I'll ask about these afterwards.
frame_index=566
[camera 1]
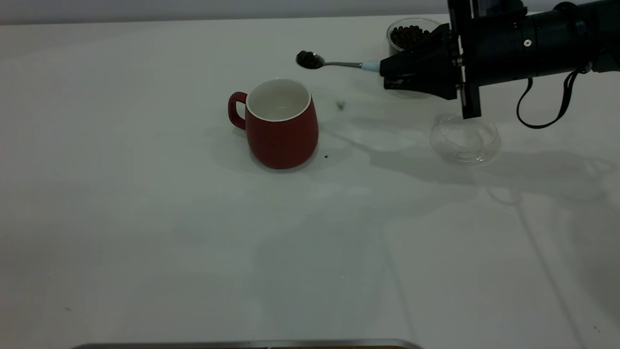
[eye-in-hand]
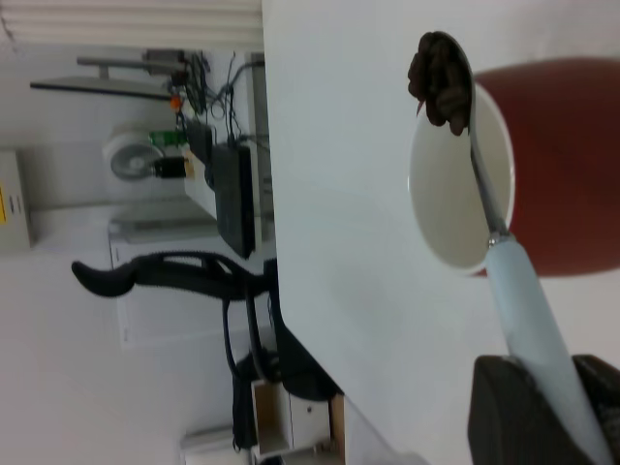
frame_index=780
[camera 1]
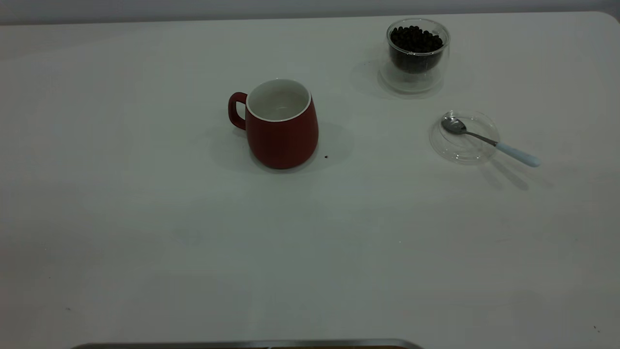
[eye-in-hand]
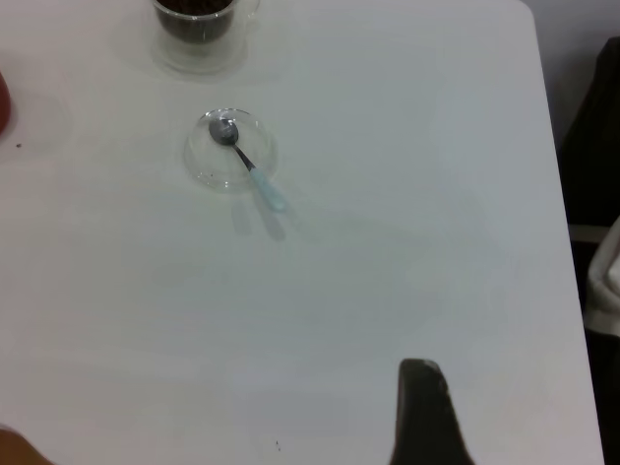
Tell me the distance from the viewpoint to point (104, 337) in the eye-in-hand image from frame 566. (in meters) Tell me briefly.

2.99 m or so.

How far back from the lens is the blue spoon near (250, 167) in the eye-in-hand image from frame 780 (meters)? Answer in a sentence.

Its depth is about 0.56 m.

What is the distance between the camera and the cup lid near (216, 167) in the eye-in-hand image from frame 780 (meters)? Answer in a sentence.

That's 0.56 m.

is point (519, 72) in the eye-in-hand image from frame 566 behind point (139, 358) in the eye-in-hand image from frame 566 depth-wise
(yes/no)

no

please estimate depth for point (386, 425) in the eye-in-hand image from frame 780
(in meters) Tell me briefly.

0.46 m from the camera.

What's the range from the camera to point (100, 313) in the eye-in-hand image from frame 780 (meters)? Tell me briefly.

Estimated at 0.47 m.

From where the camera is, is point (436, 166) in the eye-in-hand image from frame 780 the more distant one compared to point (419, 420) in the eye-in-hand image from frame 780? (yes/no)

yes

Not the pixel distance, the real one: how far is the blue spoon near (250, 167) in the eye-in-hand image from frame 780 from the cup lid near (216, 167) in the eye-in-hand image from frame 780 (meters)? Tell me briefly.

roughly 0.03 m

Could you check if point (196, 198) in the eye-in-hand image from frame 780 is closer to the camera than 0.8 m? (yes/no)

yes

